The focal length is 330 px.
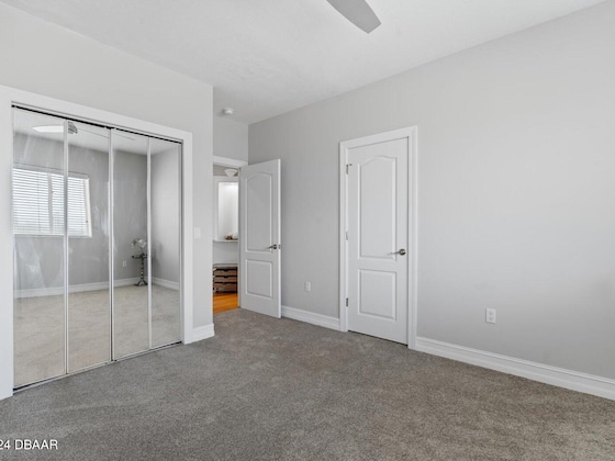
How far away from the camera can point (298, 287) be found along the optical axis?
4.34 meters

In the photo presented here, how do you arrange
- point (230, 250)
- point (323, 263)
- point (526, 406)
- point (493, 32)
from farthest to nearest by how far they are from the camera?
point (230, 250)
point (323, 263)
point (493, 32)
point (526, 406)

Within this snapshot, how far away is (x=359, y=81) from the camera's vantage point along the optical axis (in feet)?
11.5

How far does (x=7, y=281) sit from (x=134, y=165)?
4.23 feet

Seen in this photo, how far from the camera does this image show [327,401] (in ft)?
7.41

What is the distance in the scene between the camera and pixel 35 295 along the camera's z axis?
2.57 metres

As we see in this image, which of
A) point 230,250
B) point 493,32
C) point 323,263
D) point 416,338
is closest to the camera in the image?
point 493,32

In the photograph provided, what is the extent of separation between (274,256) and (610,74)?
3685mm

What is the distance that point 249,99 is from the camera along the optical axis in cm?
401

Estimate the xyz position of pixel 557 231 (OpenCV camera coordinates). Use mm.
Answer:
(1905, 4, 2428)

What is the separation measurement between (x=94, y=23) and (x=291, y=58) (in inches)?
60.9

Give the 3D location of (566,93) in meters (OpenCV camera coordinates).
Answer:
(1.94, -1.02, 2.39)

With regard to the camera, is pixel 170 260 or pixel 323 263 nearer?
pixel 170 260

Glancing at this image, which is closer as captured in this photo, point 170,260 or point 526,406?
point 526,406

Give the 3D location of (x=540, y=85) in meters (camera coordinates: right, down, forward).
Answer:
(1.82, -1.14, 2.50)

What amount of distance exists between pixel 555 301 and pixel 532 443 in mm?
1143

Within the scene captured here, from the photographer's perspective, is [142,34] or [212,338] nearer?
[142,34]

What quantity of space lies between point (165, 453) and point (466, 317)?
247cm

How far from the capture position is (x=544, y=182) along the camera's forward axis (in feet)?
8.15

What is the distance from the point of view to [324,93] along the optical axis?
12.6 ft

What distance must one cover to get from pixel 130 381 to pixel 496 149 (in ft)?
11.5

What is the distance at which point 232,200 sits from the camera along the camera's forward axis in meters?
7.10

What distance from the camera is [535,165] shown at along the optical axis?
252cm
